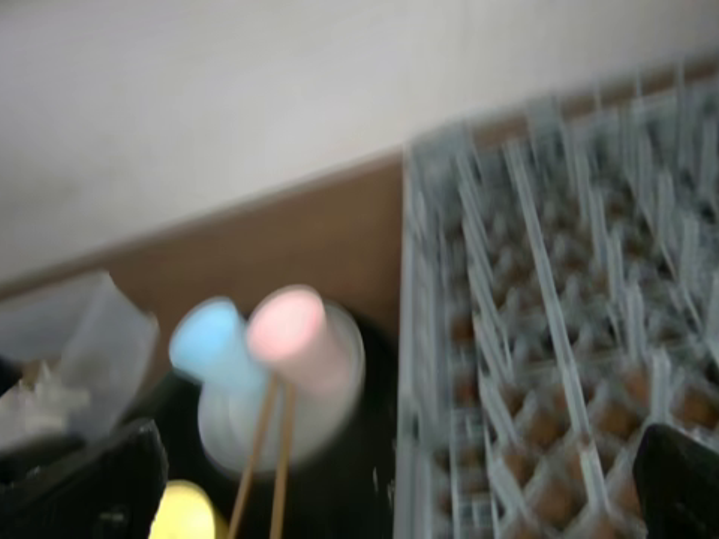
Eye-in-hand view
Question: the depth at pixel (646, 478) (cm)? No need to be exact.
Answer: The depth is 9 centimetres.

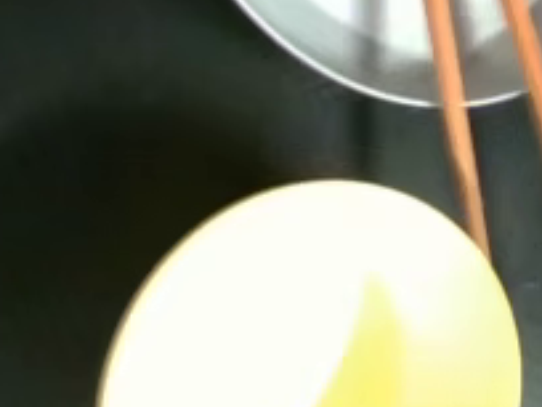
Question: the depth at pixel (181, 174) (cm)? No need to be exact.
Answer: The depth is 27 centimetres.

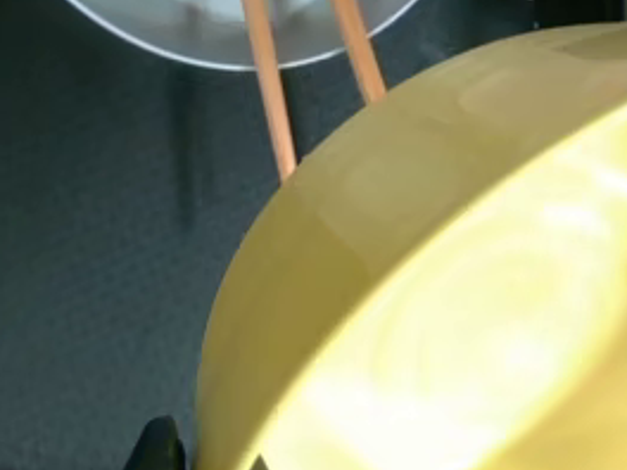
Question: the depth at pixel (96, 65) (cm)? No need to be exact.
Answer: The depth is 24 centimetres.

